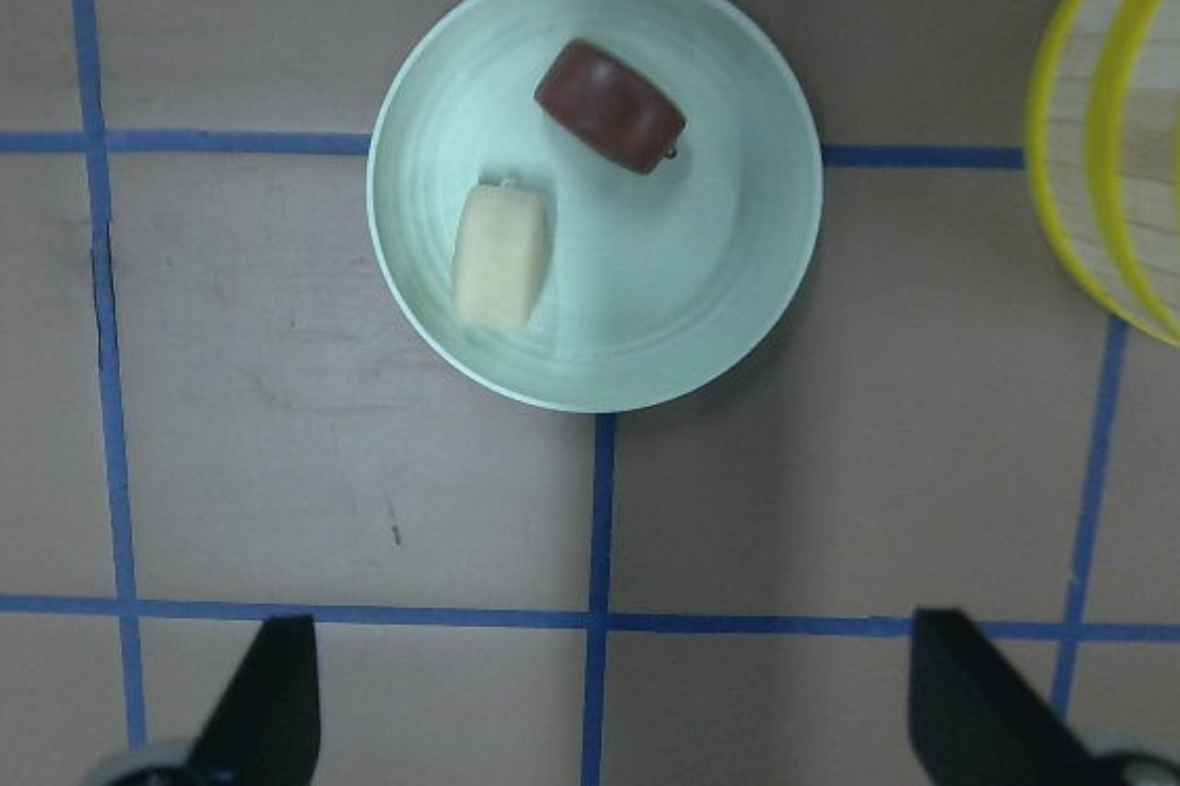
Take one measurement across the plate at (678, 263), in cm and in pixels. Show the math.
Physical size ~ 18.3 cm
Edges: (367, 186), (820, 186)
Size in pixels = 820 - 367 = 453 px
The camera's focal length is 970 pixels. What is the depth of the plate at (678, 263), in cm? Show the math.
Depth = focal length * physical size / size in pixels = 970 * 18.3 / 453 = 39.2 cm
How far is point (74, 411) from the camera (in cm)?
43.6
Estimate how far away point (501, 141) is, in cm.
40.5
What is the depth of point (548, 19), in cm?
38.6
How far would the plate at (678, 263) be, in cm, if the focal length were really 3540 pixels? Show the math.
Depth = focal length * physical size / size in pixels = 3540 * 18.3 / 453 = 143.0 cm
